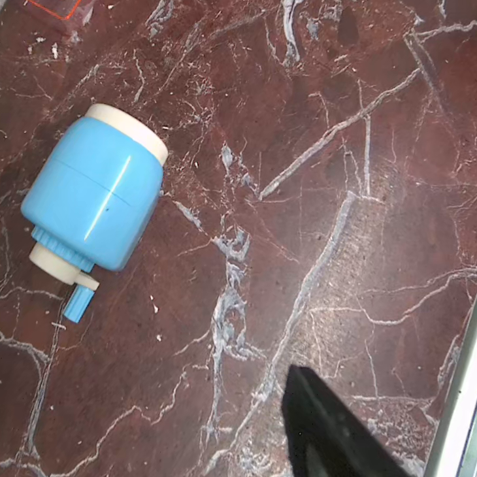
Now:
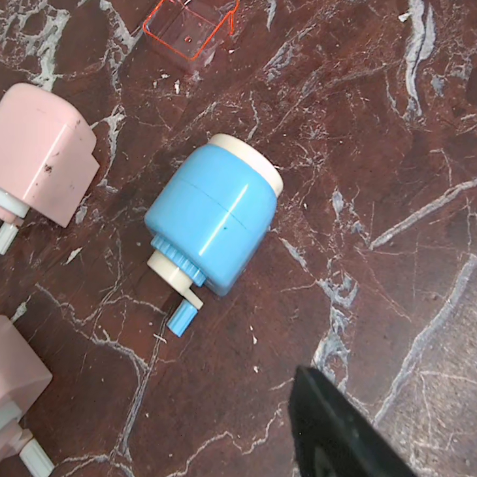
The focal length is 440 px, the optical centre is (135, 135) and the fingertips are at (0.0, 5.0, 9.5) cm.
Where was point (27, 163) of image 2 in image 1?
out of view
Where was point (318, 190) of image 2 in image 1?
[208, 147]
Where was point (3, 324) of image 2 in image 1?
out of view
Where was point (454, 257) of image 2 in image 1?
[334, 196]
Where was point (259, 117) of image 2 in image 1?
[144, 76]
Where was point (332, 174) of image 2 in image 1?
[220, 129]
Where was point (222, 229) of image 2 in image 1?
[105, 211]
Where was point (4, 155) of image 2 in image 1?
out of view
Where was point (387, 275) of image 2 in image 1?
[276, 222]
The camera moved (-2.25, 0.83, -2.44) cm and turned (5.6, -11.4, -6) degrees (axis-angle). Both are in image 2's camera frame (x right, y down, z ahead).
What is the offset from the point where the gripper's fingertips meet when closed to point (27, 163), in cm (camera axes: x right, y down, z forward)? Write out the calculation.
Same point in image 1: out of view, so can't triangulate
Depth by eye ≈ 25.9 cm
Right of the camera ≈ -6.3 cm
Down from the camera ≈ 1.5 cm
Offset = (right, down, depth) - fingertips = (-6.3, 1.5, 25.9) - (0.0, 5.0, 9.5) = (-6.3, -3.5, 16.4) cm
If I closed now, would that point be between the fingertips? no
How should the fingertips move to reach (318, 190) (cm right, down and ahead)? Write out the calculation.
Same point in image 1: (208, 147)
Lens distortion: small
Without the rotation = (208, 147) rotated by (-5.6, 11.4, 6) degrees = (299, 205)
Shift in x = 299 - 318 = -19 px
Pixels from centre = 299 - 135 = 164 px
Depth = (focal length × move right - pixels from centre × move ahead) / shift = (440 × (-2.25) - 164 × (-2.44)) / (-19) = (-990 - (-400.16)) / (-19) = -589.84 / (-19) = 31.0 cm
Right of the camera ≈ 12.9 cm
Down from the camera ≈ 3.6 cm
Offset = (right, down, depth) - fingertips = (12.9, 3.6, 31.0) - (0.0, 5.0, 9.5) = (12.9, -1.4, 21.5) cm
If I closed now, would that point be between the fingertips? no
